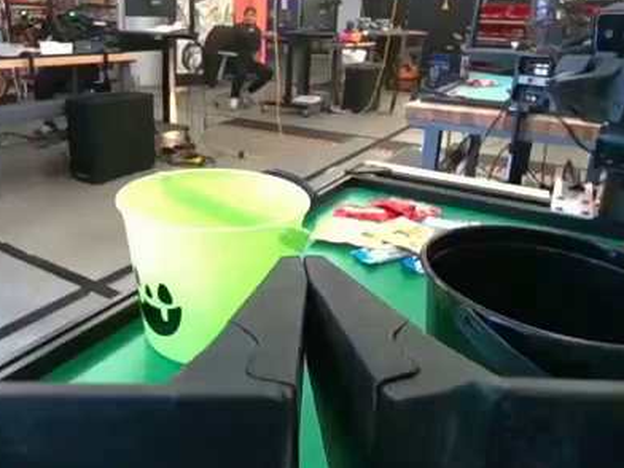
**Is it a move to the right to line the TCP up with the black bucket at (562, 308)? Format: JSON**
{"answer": true}

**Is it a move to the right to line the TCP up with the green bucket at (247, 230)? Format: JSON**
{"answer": false}

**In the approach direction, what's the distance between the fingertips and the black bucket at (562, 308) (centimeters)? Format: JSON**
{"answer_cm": 18.9}

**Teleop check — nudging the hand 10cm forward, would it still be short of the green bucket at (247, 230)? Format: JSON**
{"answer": true}

